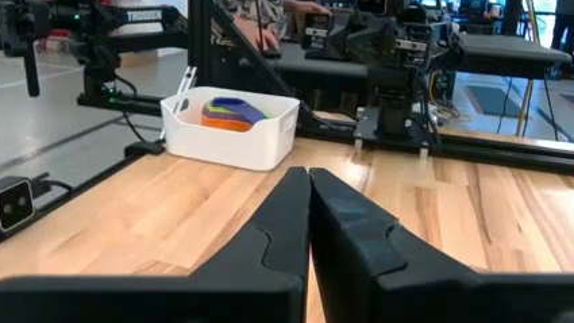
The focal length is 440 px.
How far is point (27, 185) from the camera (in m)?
0.46
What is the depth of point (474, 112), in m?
3.96
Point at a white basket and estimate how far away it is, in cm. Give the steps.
Position in the image: (254, 150)
Endpoints: (164, 119), (294, 136)
Size in pixels = √((294 - 164)² + (136 - 119)²) = 131 px
Actual size ≈ 20.0 cm
Depth = focal length · actual size / size in pixels = 440 · 20.0 / 131 = 67.2 cm
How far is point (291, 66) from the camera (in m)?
1.14
